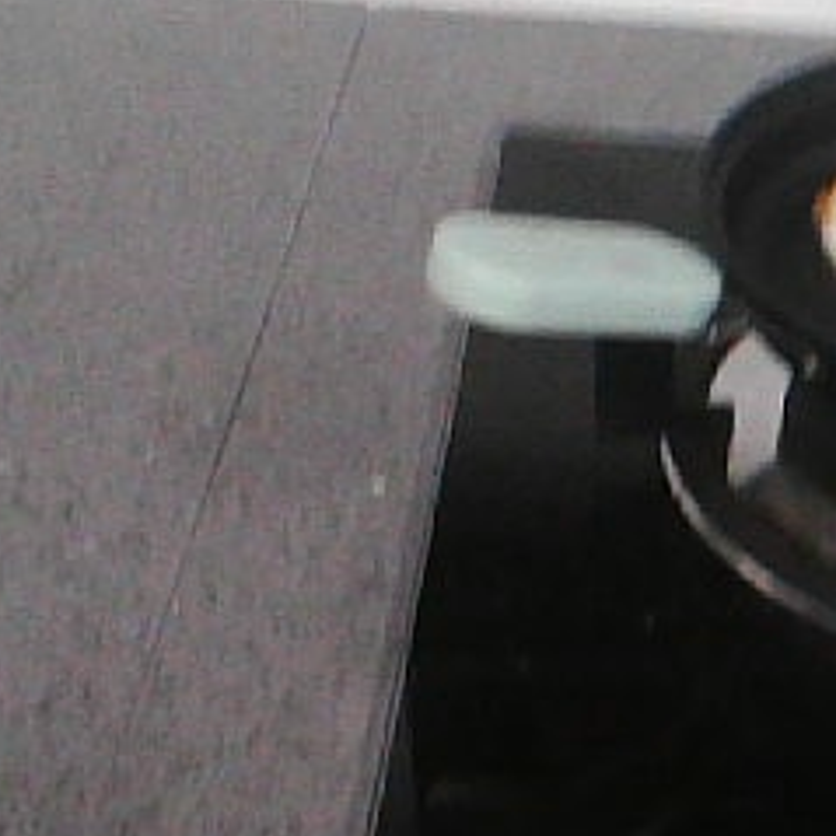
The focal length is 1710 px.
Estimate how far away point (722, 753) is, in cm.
39.0
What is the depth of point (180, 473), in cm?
45.4
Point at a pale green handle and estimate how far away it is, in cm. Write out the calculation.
Position in the image: (543, 278)
Endpoints: (427, 267), (717, 289)
Size in pixels = √((717 - 427)² + (289 - 267)²) = 291 px
Actual size ≈ 6.1 cm
Distance = focal length · actual size / size in pixels = 1710 · 6.1 / 291 = 35.8 cm
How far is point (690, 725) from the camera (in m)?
0.40
